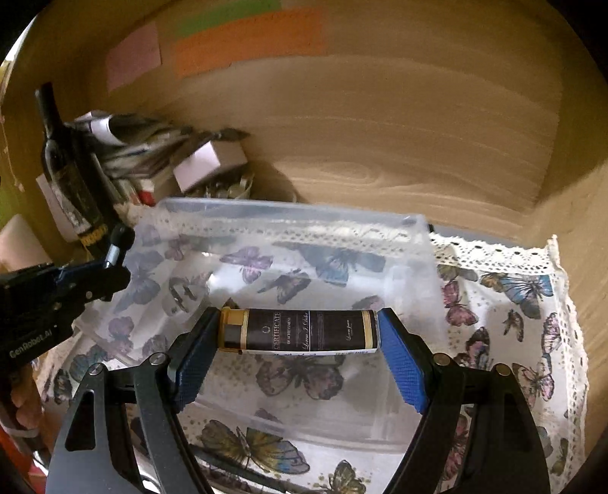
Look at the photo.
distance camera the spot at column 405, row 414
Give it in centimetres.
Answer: 12.4 cm
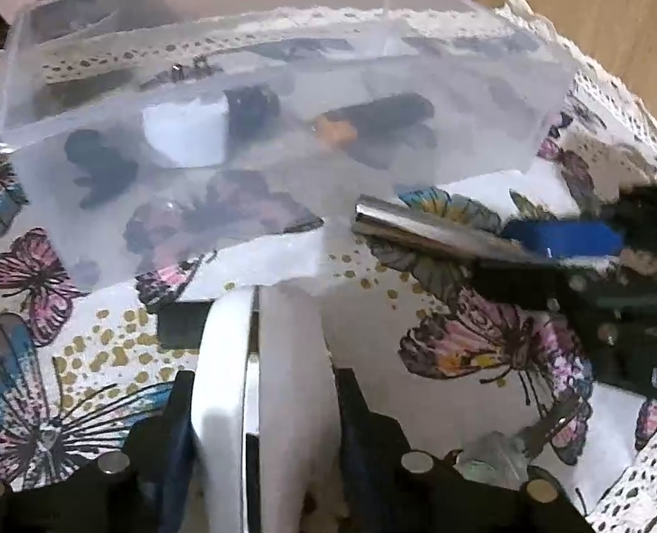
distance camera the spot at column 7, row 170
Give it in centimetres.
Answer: 16.4 cm
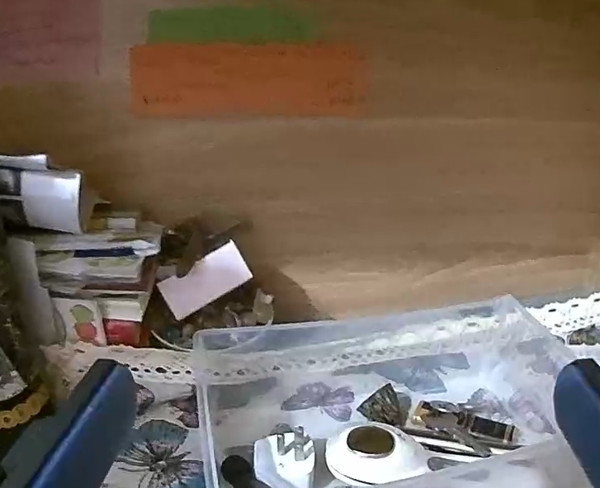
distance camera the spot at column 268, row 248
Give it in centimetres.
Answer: 47.7 cm
